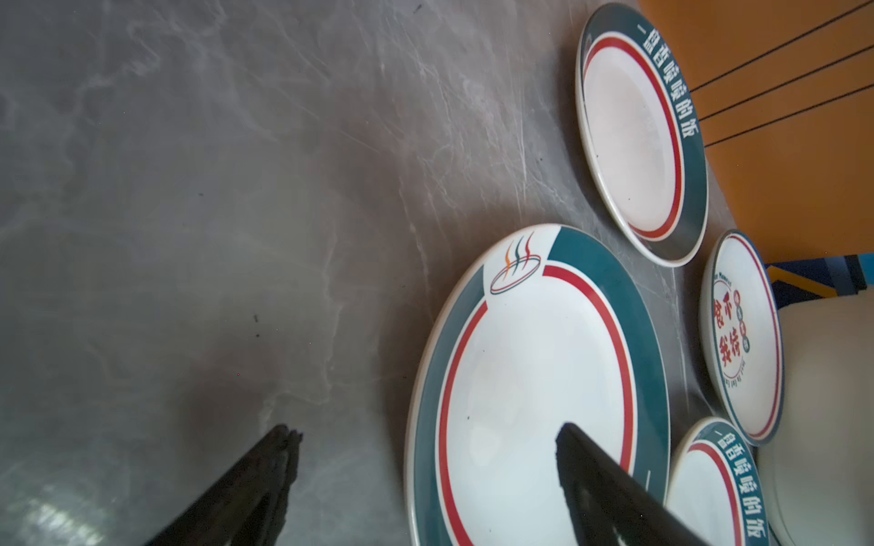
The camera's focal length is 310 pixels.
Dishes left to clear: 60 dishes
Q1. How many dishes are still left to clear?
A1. There are 60 dishes left to clear.

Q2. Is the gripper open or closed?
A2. Open

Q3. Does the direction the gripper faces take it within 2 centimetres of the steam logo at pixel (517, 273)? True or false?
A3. false

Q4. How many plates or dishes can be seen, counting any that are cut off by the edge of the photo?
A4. There are four plates or dishes in view.

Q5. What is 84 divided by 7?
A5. 12

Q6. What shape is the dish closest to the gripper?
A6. Round

